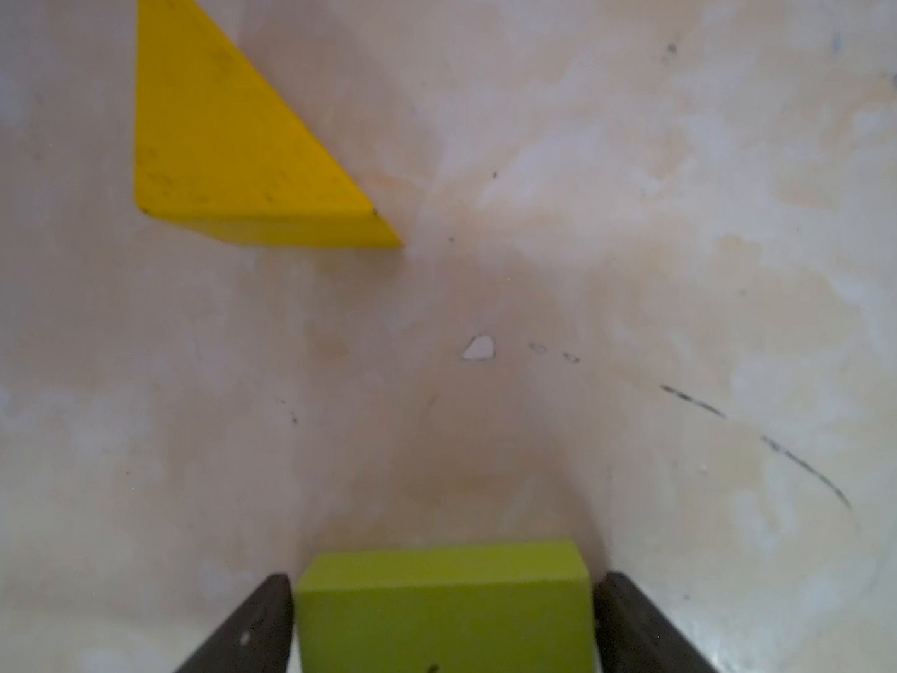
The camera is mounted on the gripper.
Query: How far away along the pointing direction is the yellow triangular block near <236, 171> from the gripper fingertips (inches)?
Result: 0.5 in.
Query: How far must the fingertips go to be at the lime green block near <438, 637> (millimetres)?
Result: 10 mm.
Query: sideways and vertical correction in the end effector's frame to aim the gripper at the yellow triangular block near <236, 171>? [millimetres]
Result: Left: 34 mm, then up: 82 mm.
